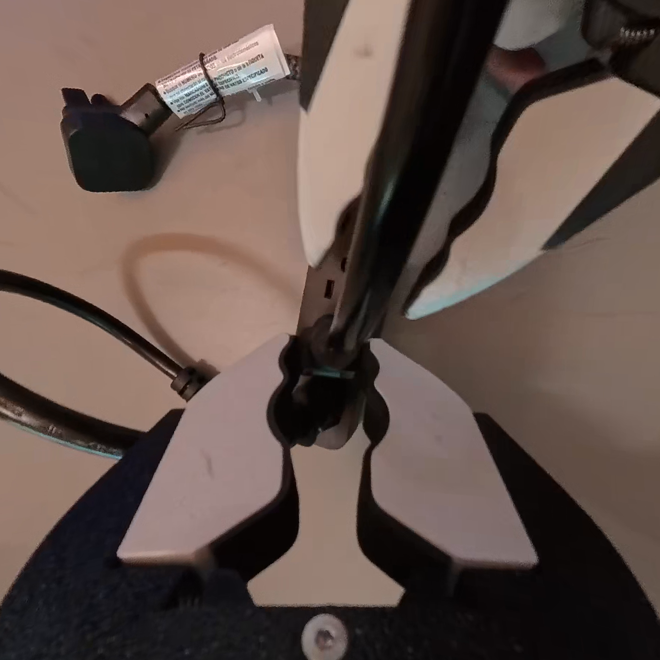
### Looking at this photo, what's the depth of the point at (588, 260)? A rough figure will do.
approximately 0.20 m

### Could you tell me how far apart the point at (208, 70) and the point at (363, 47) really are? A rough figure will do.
approximately 0.10 m

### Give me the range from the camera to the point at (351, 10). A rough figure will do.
approximately 0.10 m

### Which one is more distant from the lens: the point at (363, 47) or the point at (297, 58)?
the point at (297, 58)

